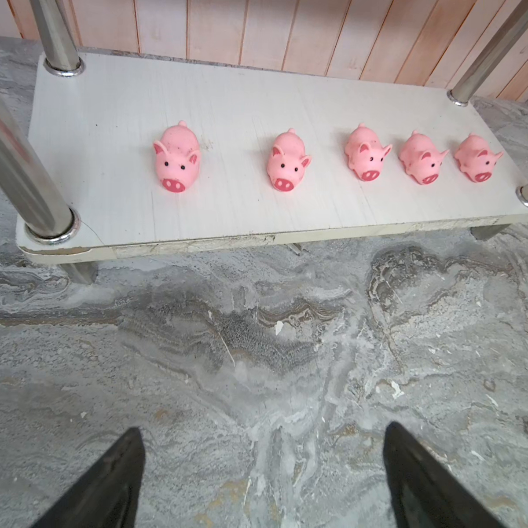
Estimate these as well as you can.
the pink pig located at 176,149 distance along gripper axis:
16.0 cm
the pink pig located at 176,149 alignment move from the gripper axis:
left 6.2 cm / up 6.5 cm
the chrome leg located at 82,272 left/right of gripper:
left
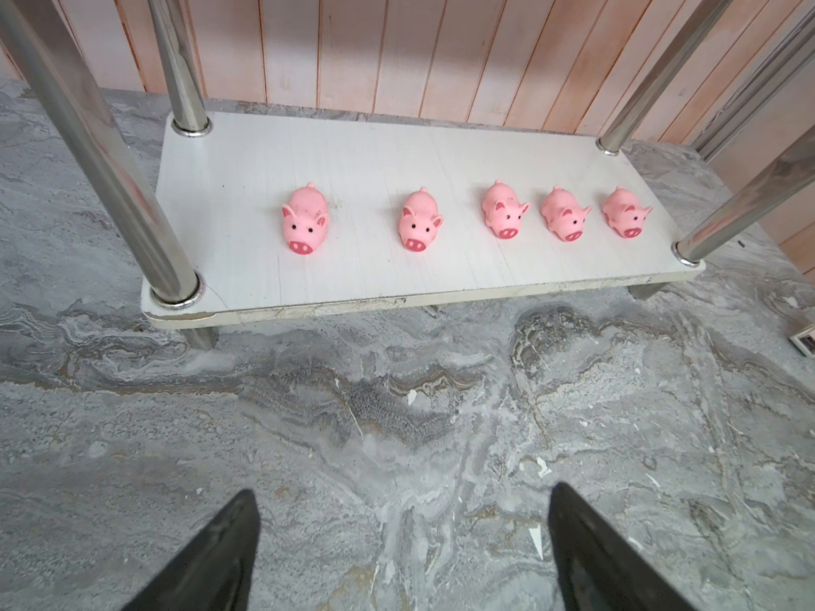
the pink pig located at 305,214 distance along gripper axis:
18.5 cm
the chrome leg located at 173,33 alignment move from the gripper axis:
left 15.9 cm / up 12.9 cm
the pink pig located at 305,214 left/right of gripper:
left
